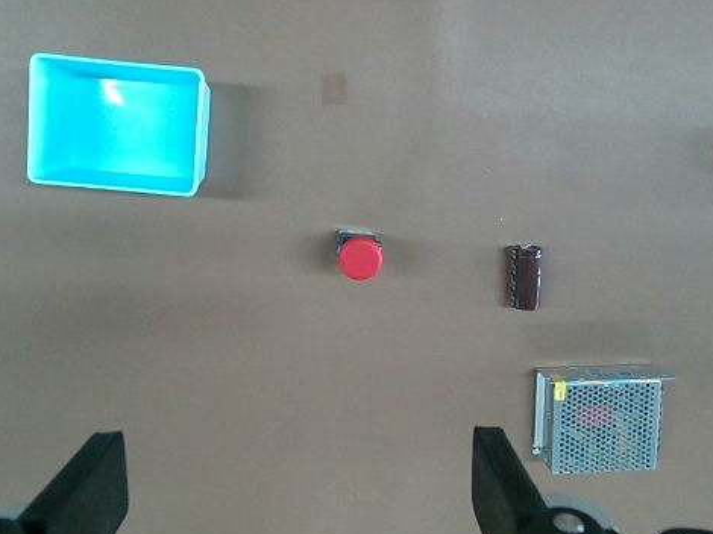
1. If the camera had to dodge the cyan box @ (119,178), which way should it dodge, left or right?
right
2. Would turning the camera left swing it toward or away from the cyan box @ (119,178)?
toward
